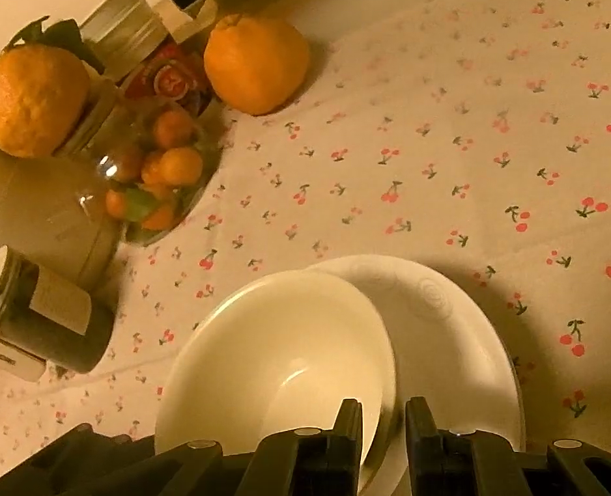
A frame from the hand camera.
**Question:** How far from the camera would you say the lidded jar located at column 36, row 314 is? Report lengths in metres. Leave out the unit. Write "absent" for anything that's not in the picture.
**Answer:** 0.361

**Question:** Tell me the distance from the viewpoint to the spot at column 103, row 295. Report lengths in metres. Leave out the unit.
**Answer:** 0.456

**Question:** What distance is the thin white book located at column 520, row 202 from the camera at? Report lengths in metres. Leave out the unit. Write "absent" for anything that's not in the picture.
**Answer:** absent

